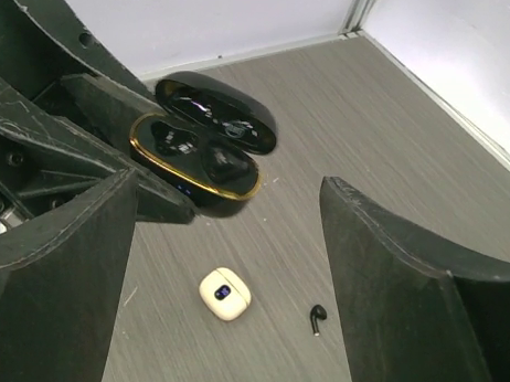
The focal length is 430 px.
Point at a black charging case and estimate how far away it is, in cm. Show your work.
Location: (194, 146)
Edge pixels: (155, 112), (261, 175)
Size in pixels = √((261 − 155)² + (175 − 112)²) = 123 px
Actual size ≈ 5.0 cm
Depth = focal length × actual size / size in pixels = 430 × 5.0 / 123 = 17.5 cm
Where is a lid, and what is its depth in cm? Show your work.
Location: (194, 97)
Edge pixels: (161, 80), (276, 138)
Size in pixels = √((276 − 161)² + (138 − 80)²) = 129 px
Actual size ≈ 5.0 cm
Depth = focal length × actual size / size in pixels = 430 × 5.0 / 129 = 16.7 cm
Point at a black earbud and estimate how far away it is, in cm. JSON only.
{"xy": [317, 312], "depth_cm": 47.4}
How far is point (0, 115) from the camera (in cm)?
16.0
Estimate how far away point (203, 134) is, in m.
0.172
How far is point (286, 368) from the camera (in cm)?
43.5
